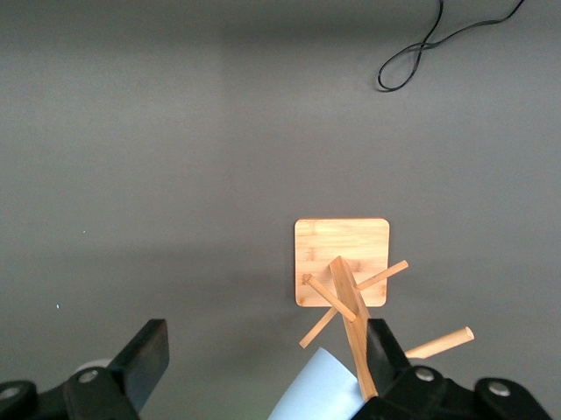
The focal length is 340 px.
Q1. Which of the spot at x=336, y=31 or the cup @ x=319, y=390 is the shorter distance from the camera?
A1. cup @ x=319, y=390

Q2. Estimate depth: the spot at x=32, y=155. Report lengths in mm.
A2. 585

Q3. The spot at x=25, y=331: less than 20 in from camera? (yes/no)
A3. No

